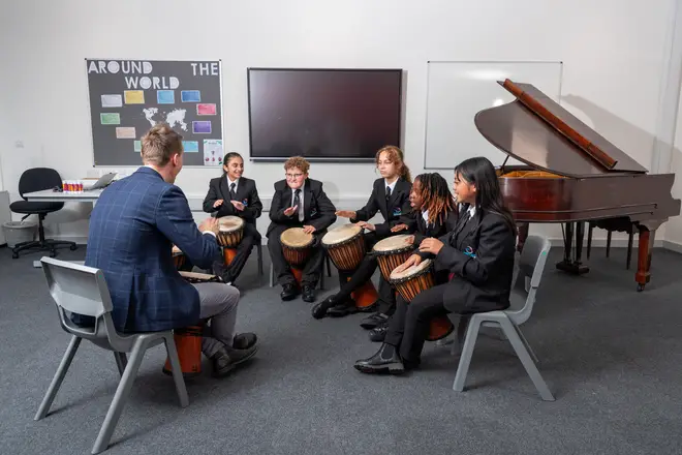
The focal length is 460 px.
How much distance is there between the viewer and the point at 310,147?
541 centimetres

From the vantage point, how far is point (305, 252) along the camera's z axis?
12.1 ft

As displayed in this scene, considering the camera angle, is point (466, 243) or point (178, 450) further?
point (466, 243)

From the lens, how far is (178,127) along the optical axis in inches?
211

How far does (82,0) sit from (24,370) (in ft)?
14.5

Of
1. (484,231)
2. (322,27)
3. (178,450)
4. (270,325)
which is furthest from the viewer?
(322,27)

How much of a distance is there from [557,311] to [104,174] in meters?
4.91

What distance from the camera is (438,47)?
523 cm

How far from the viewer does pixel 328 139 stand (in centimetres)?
539

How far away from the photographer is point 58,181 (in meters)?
5.34

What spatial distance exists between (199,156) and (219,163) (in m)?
0.24

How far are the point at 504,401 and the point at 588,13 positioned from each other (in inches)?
190

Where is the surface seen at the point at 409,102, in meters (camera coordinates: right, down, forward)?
(0.79, -1.44, 5.35)

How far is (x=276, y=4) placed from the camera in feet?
16.9

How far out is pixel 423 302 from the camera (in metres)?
2.28

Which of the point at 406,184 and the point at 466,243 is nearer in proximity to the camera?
the point at 466,243

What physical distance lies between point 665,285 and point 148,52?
5.72 metres

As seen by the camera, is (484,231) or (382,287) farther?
(382,287)

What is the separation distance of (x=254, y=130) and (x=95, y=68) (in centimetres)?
193

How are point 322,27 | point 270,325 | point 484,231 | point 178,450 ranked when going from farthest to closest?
point 322,27 > point 270,325 > point 484,231 > point 178,450

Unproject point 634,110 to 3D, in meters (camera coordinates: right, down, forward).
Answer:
(3.42, -1.36, 5.38)

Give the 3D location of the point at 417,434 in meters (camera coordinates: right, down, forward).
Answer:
(0.32, 0.86, 1.92)

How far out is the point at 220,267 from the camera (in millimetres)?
3881
